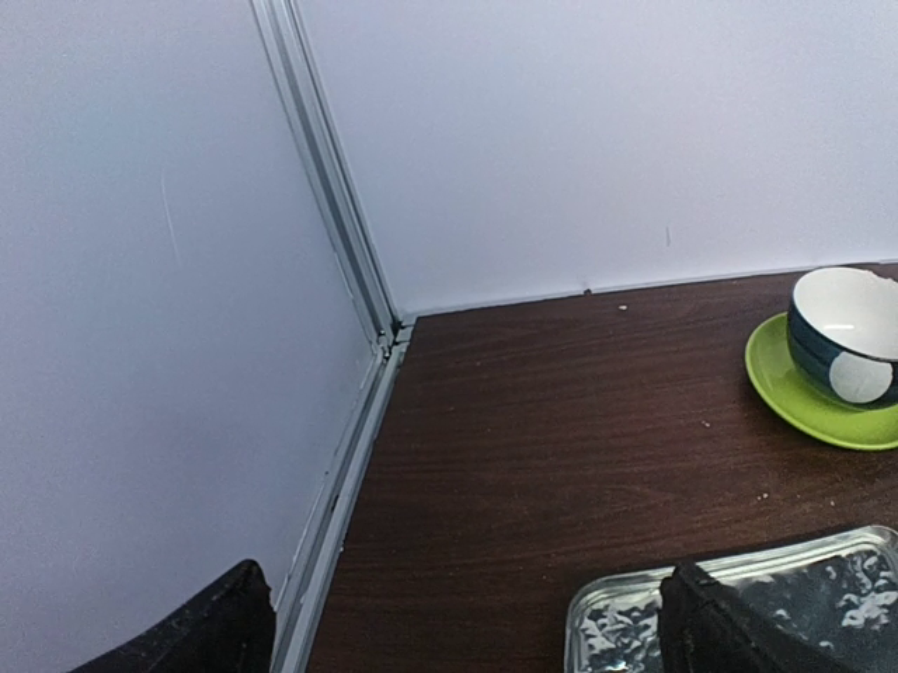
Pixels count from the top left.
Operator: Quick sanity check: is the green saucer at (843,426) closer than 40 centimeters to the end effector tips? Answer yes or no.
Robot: yes
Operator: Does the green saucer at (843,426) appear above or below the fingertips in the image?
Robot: above
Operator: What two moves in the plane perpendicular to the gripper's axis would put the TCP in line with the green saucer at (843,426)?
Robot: right by 24.4 centimeters, then down by 5.4 centimeters
